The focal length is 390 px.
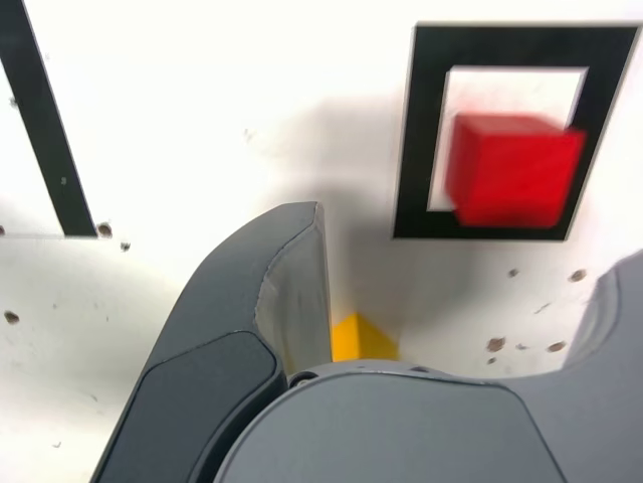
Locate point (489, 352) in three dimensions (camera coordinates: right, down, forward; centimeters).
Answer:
(11.4, 7.3, 25.9)

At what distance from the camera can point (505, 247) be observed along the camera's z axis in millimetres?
221

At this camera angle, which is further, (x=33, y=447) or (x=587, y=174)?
(x=33, y=447)

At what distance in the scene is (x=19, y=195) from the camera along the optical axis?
0.704 feet

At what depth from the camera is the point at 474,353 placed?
0.26 m

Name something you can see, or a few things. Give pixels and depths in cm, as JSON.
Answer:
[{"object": "yellow cube", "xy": [362, 339], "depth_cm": 23.5}, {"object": "red cube", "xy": [512, 169], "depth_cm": 16.0}]

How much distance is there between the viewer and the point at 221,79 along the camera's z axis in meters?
0.18

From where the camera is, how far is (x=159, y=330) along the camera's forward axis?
0.847 ft

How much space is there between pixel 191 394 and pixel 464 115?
0.567 ft

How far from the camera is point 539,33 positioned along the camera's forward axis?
171mm

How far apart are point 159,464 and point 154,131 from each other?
0.17 m

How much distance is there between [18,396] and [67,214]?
0.574ft

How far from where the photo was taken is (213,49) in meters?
0.18

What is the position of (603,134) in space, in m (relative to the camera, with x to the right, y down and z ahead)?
(0.139, -0.053, 0.190)

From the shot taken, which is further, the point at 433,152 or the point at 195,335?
the point at 433,152

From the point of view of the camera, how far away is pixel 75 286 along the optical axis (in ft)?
0.80

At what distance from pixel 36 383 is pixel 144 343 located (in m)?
0.10

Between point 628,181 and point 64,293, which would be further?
point 64,293
